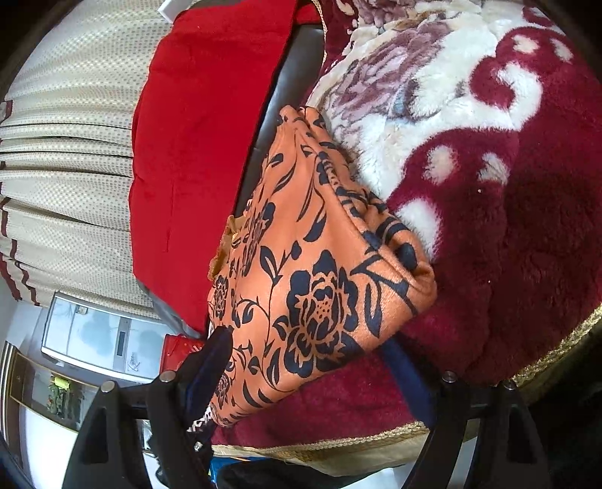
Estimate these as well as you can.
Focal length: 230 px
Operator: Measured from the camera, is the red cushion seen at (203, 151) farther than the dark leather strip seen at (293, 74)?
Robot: Yep.
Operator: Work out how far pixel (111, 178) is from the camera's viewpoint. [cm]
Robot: 78.9 cm.
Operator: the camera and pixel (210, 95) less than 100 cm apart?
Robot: Yep.
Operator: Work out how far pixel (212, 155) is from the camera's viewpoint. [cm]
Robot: 52.0 cm.
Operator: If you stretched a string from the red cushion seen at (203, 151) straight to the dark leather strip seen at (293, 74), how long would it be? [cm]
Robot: 30.7 cm.
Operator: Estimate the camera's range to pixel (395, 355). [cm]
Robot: 9.2 cm.
